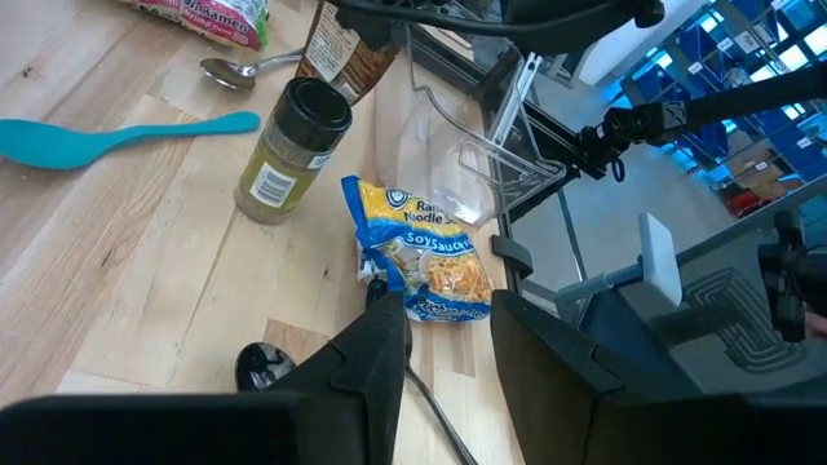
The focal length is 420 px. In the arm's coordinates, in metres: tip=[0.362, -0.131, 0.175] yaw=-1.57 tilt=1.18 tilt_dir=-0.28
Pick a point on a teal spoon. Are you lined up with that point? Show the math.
Teal spoon: pixel (39, 144)
Going straight down, the gripper lands: below the picture
Offset right in the picture ≈ -0.167 m
Offset up in the picture ≈ 0.142 m
Picture right, in the arm's axes = (cos(yaw), sin(yaw)) = (cos(-1.57), sin(-1.57)) = (0.001, -1.000)
Picture up, in the arm's axes = (-sin(yaw), cos(yaw)) = (1.000, 0.001)
Move = offset right × picture right + offset up × picture up = -0.167 × (0.001, -1.000) + 0.142 × (1.000, 0.001) = (0.142, 0.167) m
Goal = tip + move = (0.362, -0.131) + (0.142, 0.167) = (0.504, 0.036) m
Length of the move = √(0.142² + 0.167²) = 0.219 m
Lined up (within 0.02 m)? 0.219 ≥ 0.02, so no
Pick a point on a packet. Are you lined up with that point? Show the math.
Packet: pixel (228, 20)
Going straight down, the gripper lands: below the picture
Offset right in the picture ≈ -0.123 m
Offset up in the picture ≈ 0.322 m
Picture right, in the arm's axes = (cos(yaw), sin(yaw)) = (cos(-1.57), sin(-1.57)) = (0.001, -1.000)
Picture up, in the arm's axes = (-sin(yaw), cos(yaw)) = (1.000, 0.001)
Move = offset right × picture right + offset up × picture up = -0.123 × (0.001, -1.000) + 0.322 × (1.000, 0.001) = (0.322, 0.123) m
Goal = tip + move = (0.362, -0.131) + (0.322, 0.123) = (0.684, -0.008) m
Length of the move = √(0.322² + 0.123²) = 0.345 m
Lined up (within 0.02 m)? 0.345 ≥ 0.02, so no
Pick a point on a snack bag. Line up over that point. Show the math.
Snack bag: pixel (415, 240)
Going straight down, the gripper lands: below the picture
Offset right in the picture ≈ 0.075 m
Offset up in the picture ≈ 0.163 m
Picture right, in the arm's axes = (cos(yaw), sin(yaw)) = (cos(-1.57), sin(-1.57)) = (0.001, -1.000)
Picture up, in the arm's axes = (-sin(yaw), cos(yaw)) = (1.000, 0.001)
Move = offset right × picture right + offset up × picture up = 0.075 × (0.001, -1.000) + 0.163 × (1.000, 0.001) = (0.163, -0.075) m
Goal = tip + move = (0.362, -0.131) + (0.163, -0.075) = (0.525, -0.206) m
Length of the move = √(0.163² + (-0.075)²) = 0.179 m
Lined up before moving (within 0.02 m)? 0.179 ≥ 0.02, so no
